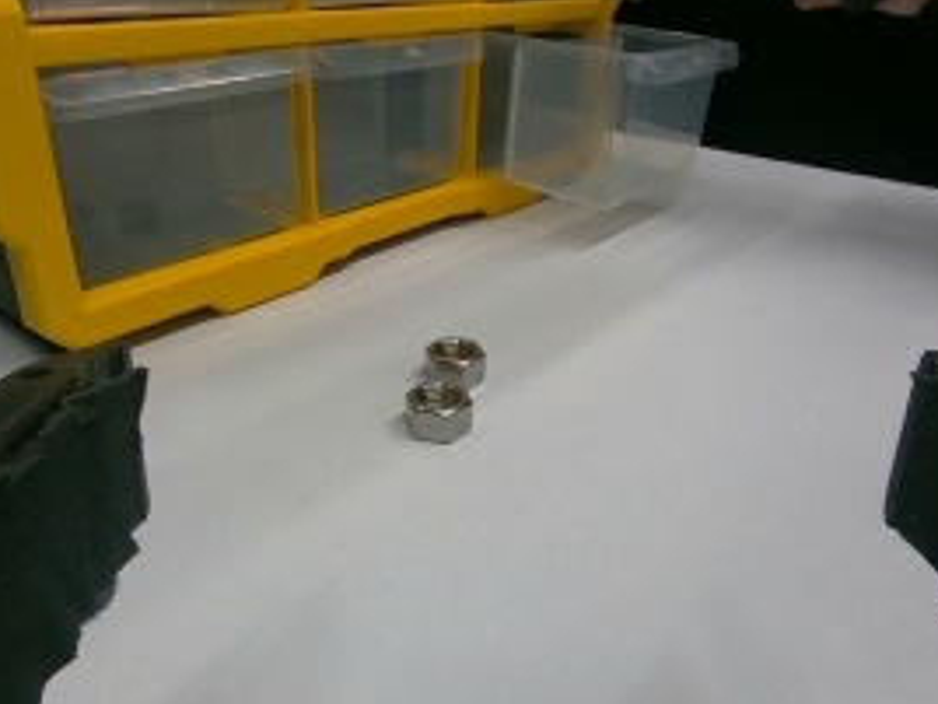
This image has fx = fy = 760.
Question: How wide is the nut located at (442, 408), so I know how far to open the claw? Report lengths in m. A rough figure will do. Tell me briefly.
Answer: Best guess: 0.02 meters.

